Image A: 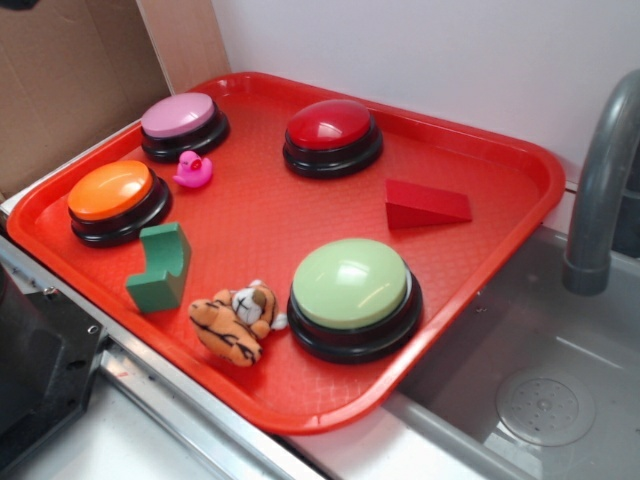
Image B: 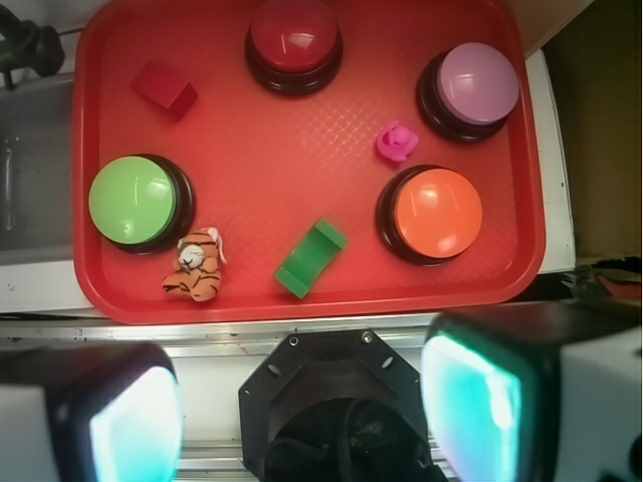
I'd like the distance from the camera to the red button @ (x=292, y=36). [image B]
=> 25.9 cm.
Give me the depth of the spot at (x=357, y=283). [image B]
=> 28.4 cm.
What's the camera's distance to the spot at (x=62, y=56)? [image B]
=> 29.6 cm.
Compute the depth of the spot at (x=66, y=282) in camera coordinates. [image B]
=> 29.6 cm.
